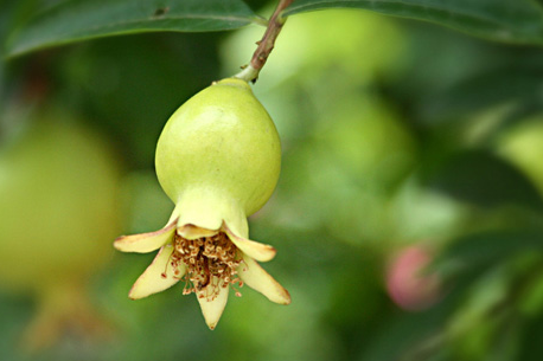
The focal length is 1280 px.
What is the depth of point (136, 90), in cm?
36.3
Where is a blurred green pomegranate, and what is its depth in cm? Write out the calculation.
Position in the image: (43, 218)
Opposite edges: (33, 118), (52, 341)
Apparent size = sqrt((52 - 33)^2 + (341 - 118)^2) = 224 px
Actual size: about 6.7 cm
Depth = focal length * actual size / apparent size = 1280 * 6.7 / 224 = 38.3 cm
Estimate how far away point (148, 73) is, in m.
0.360
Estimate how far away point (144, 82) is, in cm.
36.1
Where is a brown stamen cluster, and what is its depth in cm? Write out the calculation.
Position in the image: (206, 264)
Opposite edges: (173, 249), (242, 281)
Apparent size = sqrt((242 - 173)^2 + (281 - 249)^2) = 76 px
Actual size: about 1.5 cm
Depth = focal length * actual size / apparent size = 1280 * 1.5 / 76 = 25.3 cm
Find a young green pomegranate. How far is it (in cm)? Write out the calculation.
Position in the image: (212, 199)
Opposite edges: (208, 324), (231, 78)
Apparent size = sqrt((231 - 208)^2 + (324 - 78)^2) = 247 px
Actual size: about 4.5 cm
Depth = focal length * actual size / apparent size = 1280 * 4.5 / 247 = 23.3 cm
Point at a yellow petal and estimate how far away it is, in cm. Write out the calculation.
Position in the image: (145, 240)
Opposite edges: (115, 247), (172, 232)
Apparent size = sqrt((172 - 115)^2 + (247 - 232)^2) = 59 px
Actual size: about 1.1 cm
Depth = focal length * actual size / apparent size = 1280 * 1.1 / 59 = 23.9 cm
